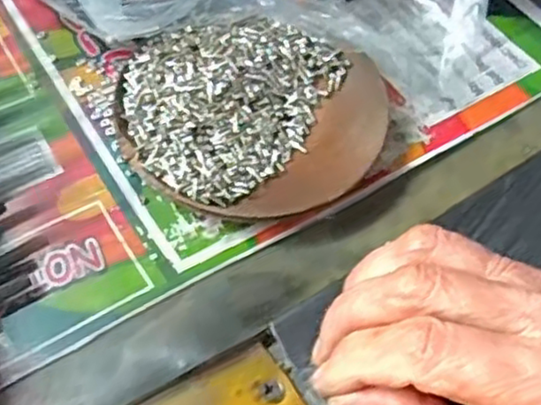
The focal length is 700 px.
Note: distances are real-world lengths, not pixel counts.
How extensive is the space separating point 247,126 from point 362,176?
5.3 centimetres

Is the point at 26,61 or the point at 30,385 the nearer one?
the point at 30,385

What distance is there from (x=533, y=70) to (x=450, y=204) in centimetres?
9.8

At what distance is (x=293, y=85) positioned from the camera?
1.018 ft

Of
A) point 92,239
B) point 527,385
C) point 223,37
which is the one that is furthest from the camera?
point 223,37

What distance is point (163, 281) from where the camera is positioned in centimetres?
26.5

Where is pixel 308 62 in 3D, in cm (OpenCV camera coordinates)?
(1.7, -6.3, 31.4)

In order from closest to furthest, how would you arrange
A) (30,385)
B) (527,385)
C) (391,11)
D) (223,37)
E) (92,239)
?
(527,385) < (30,385) < (92,239) < (223,37) < (391,11)

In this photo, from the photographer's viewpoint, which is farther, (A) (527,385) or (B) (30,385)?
(B) (30,385)

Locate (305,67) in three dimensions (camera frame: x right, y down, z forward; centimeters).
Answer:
(1.6, -6.1, 31.4)

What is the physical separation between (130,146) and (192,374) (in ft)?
0.313

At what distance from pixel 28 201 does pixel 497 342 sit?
0.617 feet

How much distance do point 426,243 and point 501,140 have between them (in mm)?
122

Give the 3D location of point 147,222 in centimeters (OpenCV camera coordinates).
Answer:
(-5.0, 0.8, 28.1)

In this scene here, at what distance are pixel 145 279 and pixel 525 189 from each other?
0.527ft

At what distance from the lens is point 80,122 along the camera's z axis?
30.6 centimetres

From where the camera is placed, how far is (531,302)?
20.7 centimetres

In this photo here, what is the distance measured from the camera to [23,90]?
0.314 m

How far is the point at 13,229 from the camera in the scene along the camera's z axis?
275mm

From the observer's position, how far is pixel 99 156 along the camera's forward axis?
29.7 cm

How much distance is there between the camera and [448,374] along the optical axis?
0.196 metres

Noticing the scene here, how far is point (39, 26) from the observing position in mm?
333

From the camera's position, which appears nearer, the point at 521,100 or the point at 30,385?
the point at 30,385
